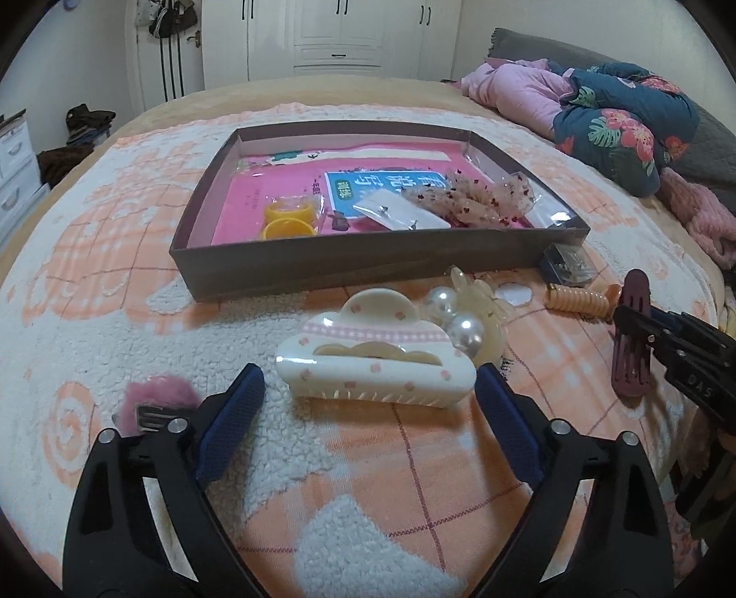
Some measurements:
Give a pixel on any box, and its distance along the optical axis in millimeters. Format: JSON Answer: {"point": [368, 272], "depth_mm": 158}
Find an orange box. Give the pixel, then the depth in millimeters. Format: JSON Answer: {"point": null, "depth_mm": null}
distance from camera to the point at (506, 291) in millimeters? Format: JSON Answer: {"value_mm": 173}
